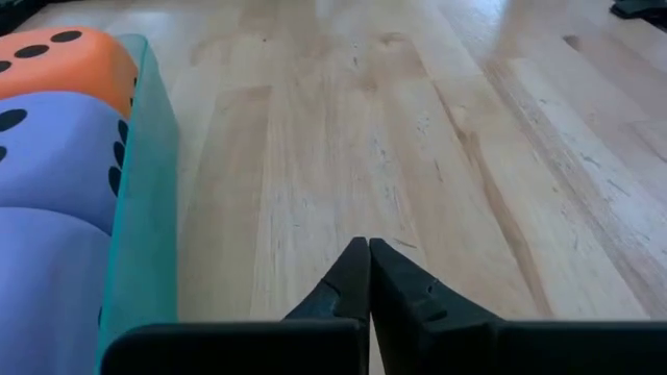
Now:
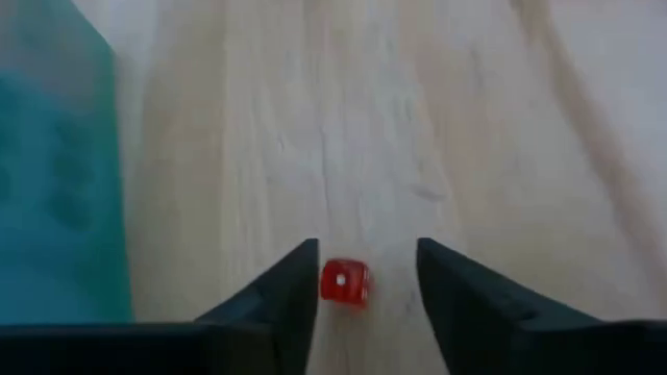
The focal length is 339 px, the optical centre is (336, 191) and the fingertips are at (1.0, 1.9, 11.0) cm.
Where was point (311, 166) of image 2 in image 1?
[326, 220]
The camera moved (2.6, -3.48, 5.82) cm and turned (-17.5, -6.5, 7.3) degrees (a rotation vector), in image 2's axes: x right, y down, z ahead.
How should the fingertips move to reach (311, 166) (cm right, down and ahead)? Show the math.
Match in image 1: (326, 220)
Lens distortion: small
Corrected for the turn = (326, 220) rotated by (17.5, 6.5, -7.3) degrees = (362, 114)
Disparity in y = 114 − 166 = -52 px
Pixels from centre = 114 − 191 = -77 px
Depth = (focal length × move down − pixels from centre × move ahead) / disparity = (339 × (-3.48) − (-77) × 5.82) / (-52) = (-1179.72 − (-448.14)) / (-52) = -731.58 / (-52) = 14.1 cm
Right of the camera = (x − centre x) × depth / focal length = (311 − 336) × 14.1 / 339 = -1.0 cm
Down from the camera = (y − centre y) × depth / focal length = (166 − 191) × 14.1 / 339 = -1.0 cm
From the fingertips = (right, down, depth) − fingertips = (-1.0, -1.0, 14.1) − (1.0, 1.9, 11.0) = (-2.0, -2.9, 3.1) cm
If I closed now, would that point be between the fingertips? no
